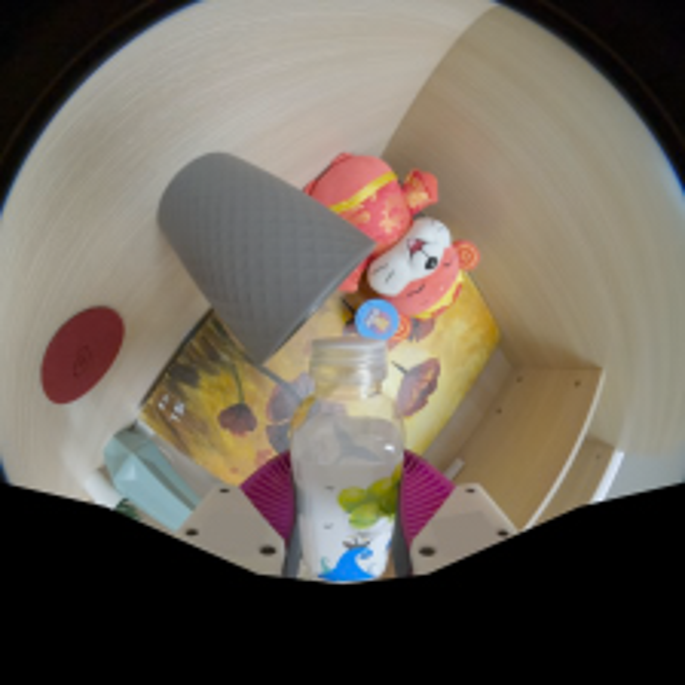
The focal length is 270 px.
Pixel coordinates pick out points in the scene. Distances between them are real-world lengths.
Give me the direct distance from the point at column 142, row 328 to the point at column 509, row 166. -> 40.7cm
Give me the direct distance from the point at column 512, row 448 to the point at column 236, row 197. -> 51.2cm
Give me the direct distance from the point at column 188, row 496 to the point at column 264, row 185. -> 36.7cm
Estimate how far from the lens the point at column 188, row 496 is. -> 26.6cm
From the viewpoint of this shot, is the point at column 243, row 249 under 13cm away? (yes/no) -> yes
